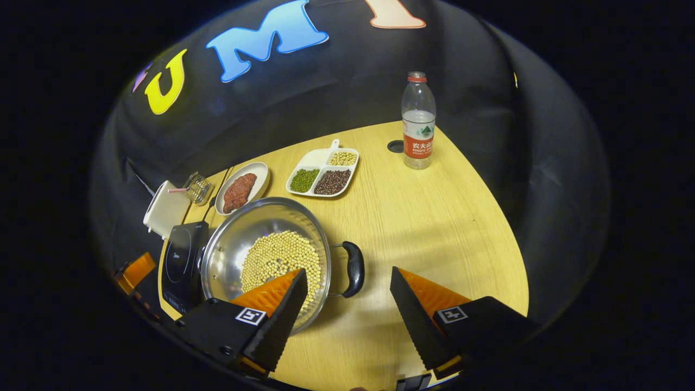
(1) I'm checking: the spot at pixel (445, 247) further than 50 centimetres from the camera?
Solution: No.
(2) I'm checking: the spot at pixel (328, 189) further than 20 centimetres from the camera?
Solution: Yes.
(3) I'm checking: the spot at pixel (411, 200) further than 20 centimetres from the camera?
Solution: Yes.
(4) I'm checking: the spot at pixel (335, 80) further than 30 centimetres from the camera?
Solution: Yes.
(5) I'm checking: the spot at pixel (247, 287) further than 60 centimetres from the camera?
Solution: No.
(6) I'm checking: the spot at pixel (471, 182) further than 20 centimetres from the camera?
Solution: Yes.
